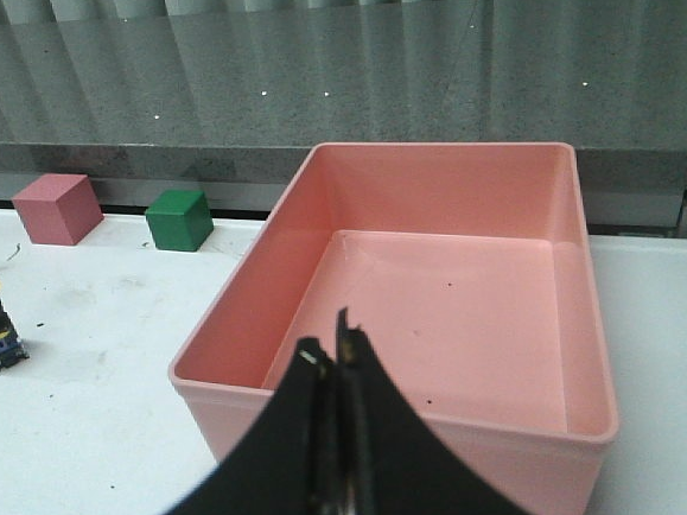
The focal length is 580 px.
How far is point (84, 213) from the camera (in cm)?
68.5
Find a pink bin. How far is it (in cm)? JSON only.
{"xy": [451, 248], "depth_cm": 57.3}
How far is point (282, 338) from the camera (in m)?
0.493
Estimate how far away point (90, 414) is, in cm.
46.0
